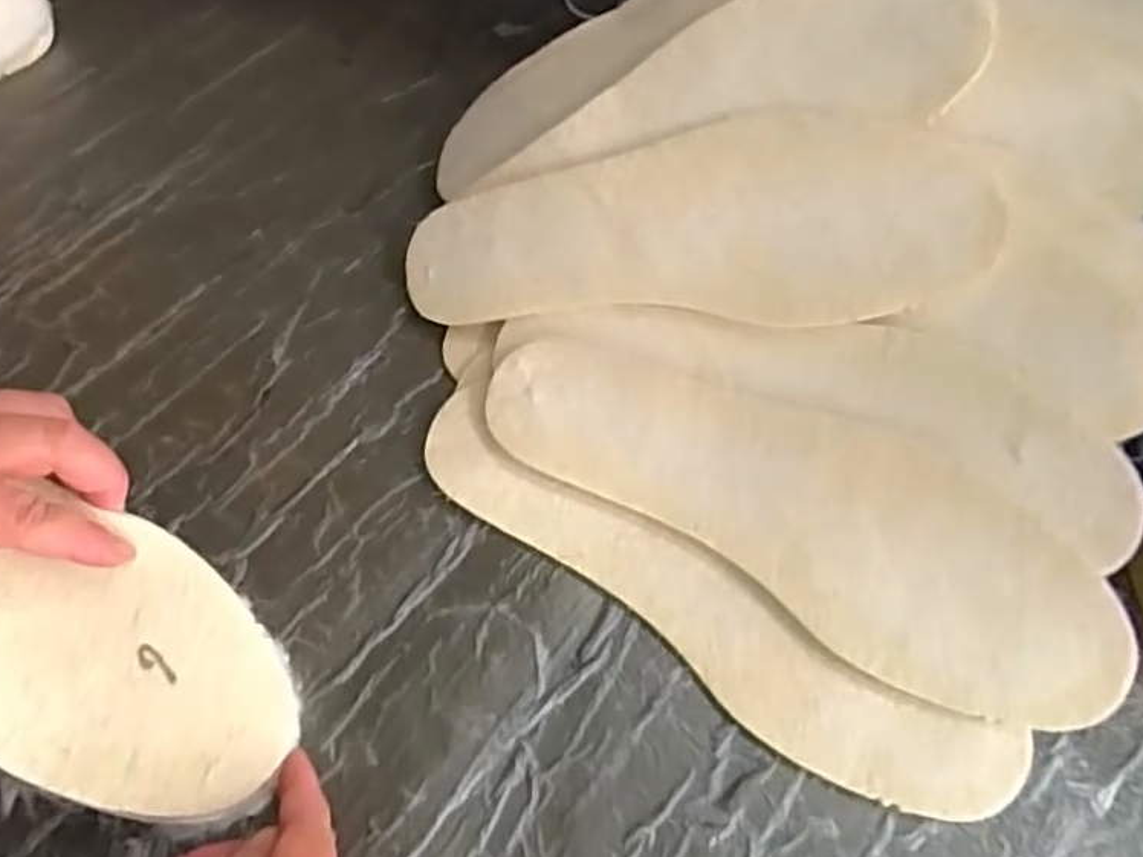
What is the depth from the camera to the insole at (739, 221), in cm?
40.7
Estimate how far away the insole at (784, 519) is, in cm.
37.0
